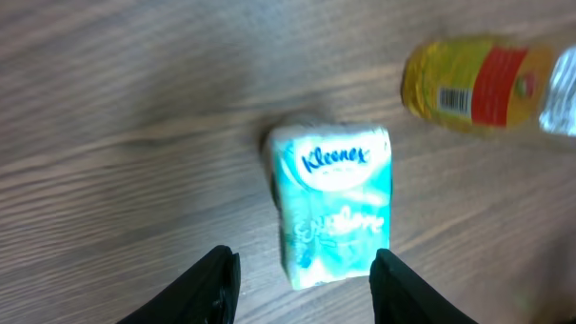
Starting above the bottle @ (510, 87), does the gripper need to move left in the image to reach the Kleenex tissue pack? yes
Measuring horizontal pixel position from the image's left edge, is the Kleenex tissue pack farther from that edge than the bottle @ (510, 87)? no
